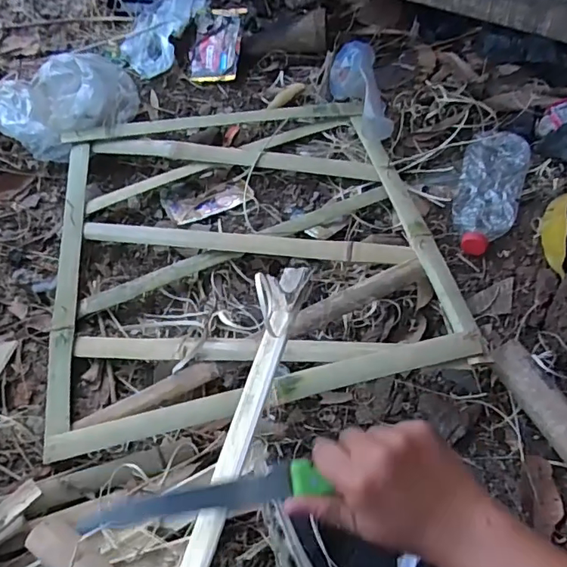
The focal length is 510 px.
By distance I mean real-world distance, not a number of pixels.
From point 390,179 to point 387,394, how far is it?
0.314 meters

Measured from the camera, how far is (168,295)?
70.5 cm

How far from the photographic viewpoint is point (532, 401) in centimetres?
55.4

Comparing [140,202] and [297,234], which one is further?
[140,202]

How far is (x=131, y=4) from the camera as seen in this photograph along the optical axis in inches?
41.53

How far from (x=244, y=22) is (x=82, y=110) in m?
0.404

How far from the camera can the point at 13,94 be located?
811mm

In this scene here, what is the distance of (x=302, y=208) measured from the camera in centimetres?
75.8

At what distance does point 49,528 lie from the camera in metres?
0.486

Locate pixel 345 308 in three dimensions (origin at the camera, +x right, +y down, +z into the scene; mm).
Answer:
(76, 31, 633)

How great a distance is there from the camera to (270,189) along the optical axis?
79.7 cm

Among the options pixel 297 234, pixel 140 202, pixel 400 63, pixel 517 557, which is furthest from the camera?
pixel 400 63

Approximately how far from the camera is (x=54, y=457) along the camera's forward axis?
1.890ft

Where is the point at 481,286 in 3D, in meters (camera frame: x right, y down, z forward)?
(0.259, 0.003, 0.669)

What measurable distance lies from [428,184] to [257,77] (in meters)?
0.405

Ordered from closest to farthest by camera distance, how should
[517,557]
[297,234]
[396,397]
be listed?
1. [517,557]
2. [396,397]
3. [297,234]

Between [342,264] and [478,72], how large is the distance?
0.424m

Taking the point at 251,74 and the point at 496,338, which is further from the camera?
the point at 251,74

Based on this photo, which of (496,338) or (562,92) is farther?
(562,92)

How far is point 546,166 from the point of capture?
719mm

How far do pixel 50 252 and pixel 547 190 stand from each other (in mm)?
715

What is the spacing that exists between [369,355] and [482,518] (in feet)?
0.840

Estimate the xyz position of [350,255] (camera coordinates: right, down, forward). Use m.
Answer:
(0.087, -0.037, 0.666)
